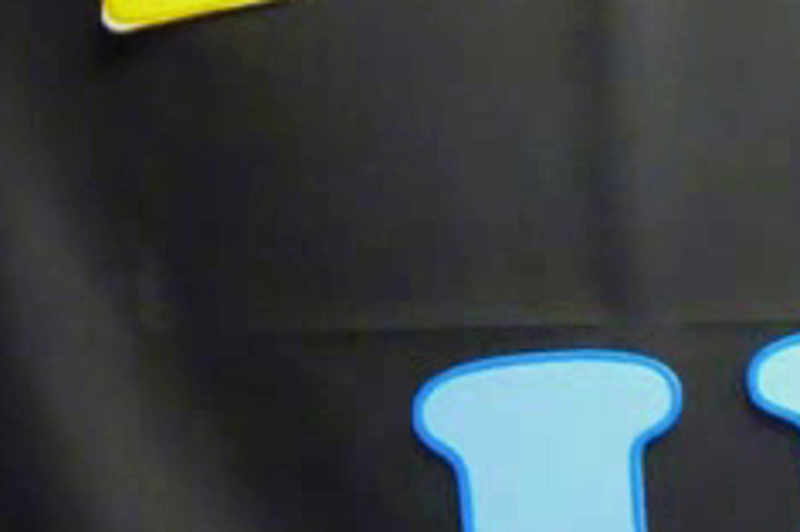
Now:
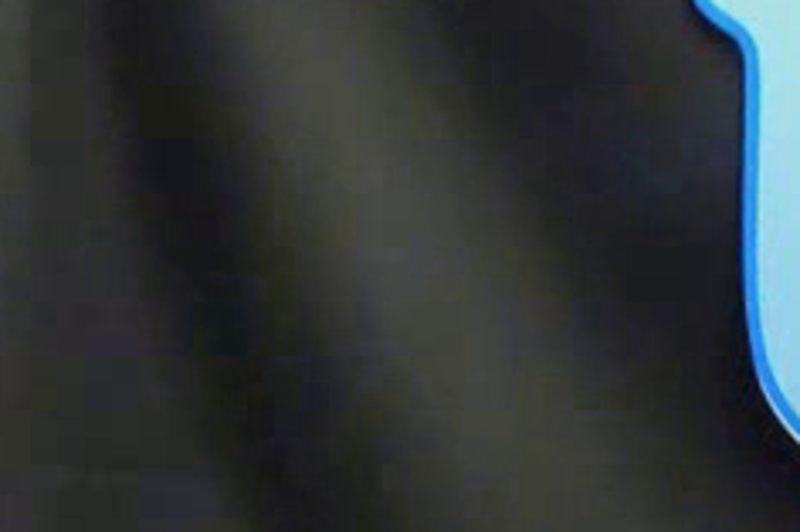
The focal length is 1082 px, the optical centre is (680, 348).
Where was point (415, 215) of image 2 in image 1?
out of view
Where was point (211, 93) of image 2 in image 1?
[48, 487]
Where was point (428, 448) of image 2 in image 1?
out of view
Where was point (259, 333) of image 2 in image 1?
out of view
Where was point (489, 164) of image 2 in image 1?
out of view
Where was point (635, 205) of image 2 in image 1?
out of view
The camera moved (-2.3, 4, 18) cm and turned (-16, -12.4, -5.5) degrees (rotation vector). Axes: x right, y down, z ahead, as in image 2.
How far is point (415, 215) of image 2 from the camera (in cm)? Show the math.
Match in image 1: out of view, so can't triangulate
Depth ≈ 54.2 cm
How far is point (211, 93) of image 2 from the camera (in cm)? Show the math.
Match in image 1: (48, 487)
Lens distortion: too large to triangulate
Depth ≈ 55.6 cm
